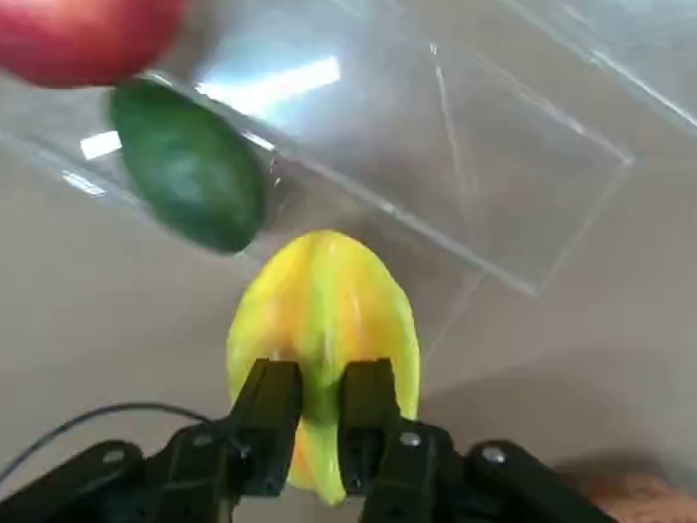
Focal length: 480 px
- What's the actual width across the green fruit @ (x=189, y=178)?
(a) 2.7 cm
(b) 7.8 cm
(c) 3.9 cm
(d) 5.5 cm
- d
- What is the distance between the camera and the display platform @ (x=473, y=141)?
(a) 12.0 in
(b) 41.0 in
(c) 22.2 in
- a
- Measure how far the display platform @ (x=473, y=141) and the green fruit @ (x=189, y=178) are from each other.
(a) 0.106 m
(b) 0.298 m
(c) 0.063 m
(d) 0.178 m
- d
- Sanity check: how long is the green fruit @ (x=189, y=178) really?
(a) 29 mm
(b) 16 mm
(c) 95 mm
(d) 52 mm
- c
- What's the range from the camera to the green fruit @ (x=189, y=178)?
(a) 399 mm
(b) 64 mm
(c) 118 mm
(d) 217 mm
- d
